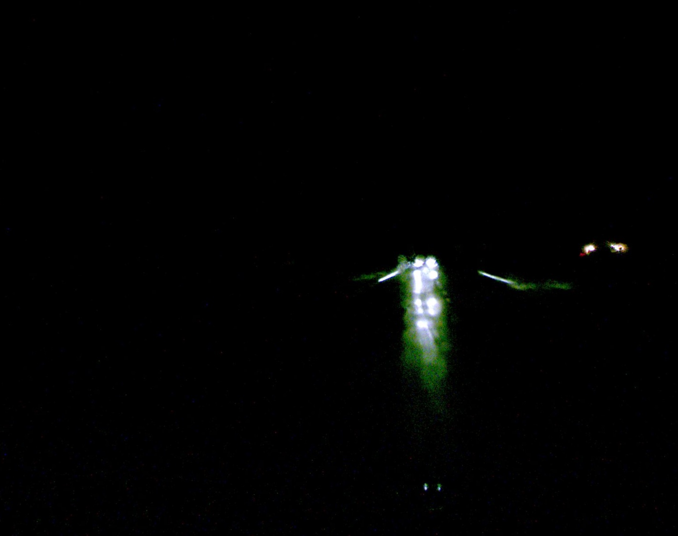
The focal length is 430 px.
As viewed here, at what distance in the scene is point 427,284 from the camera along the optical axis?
24699mm

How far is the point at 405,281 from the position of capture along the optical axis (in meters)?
28.8

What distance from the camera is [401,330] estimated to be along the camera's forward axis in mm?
9614

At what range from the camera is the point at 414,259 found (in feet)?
249

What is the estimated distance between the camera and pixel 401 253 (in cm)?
7292

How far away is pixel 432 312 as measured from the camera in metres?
12.6

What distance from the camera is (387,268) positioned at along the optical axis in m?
47.3
